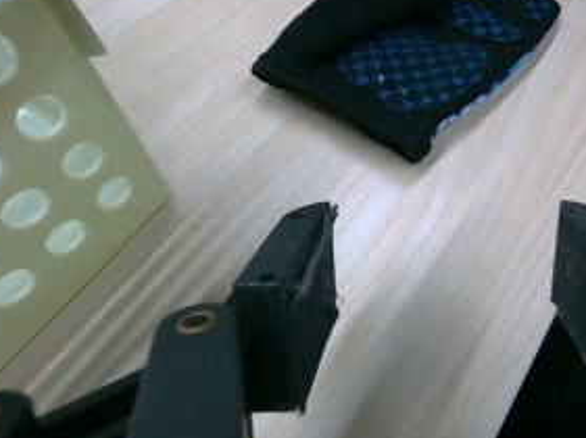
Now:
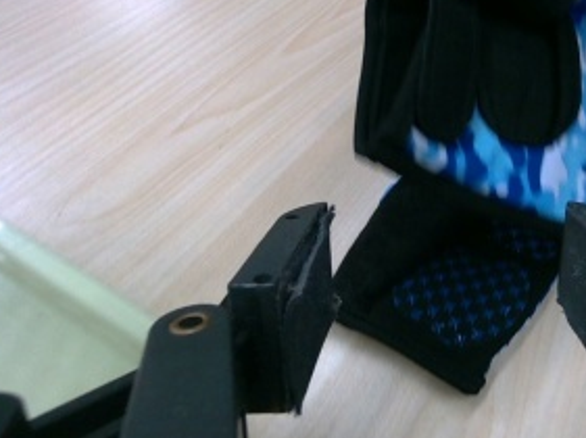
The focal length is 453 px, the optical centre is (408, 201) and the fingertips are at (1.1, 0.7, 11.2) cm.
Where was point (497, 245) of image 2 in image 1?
[457, 28]
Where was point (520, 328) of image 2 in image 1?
[473, 101]
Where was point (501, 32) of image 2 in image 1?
out of view
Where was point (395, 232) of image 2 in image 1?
[346, 0]
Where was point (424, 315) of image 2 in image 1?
[370, 82]
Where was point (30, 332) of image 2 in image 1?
out of view
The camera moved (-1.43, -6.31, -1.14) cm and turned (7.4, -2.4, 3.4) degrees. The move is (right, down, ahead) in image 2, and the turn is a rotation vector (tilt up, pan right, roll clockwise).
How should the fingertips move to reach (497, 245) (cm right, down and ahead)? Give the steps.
Match in image 1: (457, 28)
Lens distortion: small
With the camera's turn undone = (457, 28) rotated by (-7.4, 2.4, -3.4) degrees = (466, 89)
Shift in y = 89 - 245 = -156 px
Pixels from centre = 89 - 201 = -112 px
Depth = (focal length · move down - pixels from centre · move ahead) / shift = (453 · (-6.31) - (-112) · (-1.14)) / (-156) = (-2858.43 - 127.68) / (-156) = -2986.11 / (-156) = 19.1 cm
Right of the camera = (x - centre x) · depth / focal length = (497 - 408) · 19.1 / 453 = 3.8 cm
Down from the camera = (y - centre y) · depth / focal length = (245 - 201) · 19.1 / 453 = 1.9 cm
Offset = (right, down, depth) - fingertips = (3.8, 1.9, 19.1) - (1.1, 0.7, 11.2) = (2.7, 1.2, 7.9) cm
Is that point where the fingertips would close? no
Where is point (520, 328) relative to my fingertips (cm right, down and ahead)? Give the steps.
Match in image 1: (473, 101)
Lens distortion: small
With the camera's turn undone = (473, 101) rotated by (-7.4, 2.4, -3.4) degrees = (487, 156)
Shift in y = 156 - 328 = -172 px
Pixels from centre = 156 - 201 = -45 px
Depth = (focal length · move down - pixels from centre · move ahead) / shift = (453 · (-6.31) - (-45) · (-1.14)) / (-172) = (-2858.43 - 51.3) / (-172) = -2909.73 / (-172) = 16.9 cm
Right of the camera = (x - centre x) · depth / focal length = (520 - 408) · 16.9 / 453 = 4.2 cm
Down from the camera = (y - centre y) · depth / focal length = (328 - 201) · 16.9 / 453 = 4.7 cm
Offset = (right, down, depth) - fingertips = (4.2, 4.7, 16.9) - (1.1, 0.7, 11.2) = (3.1, 4.0, 5.7) cm
Is that point where the fingertips would close? no
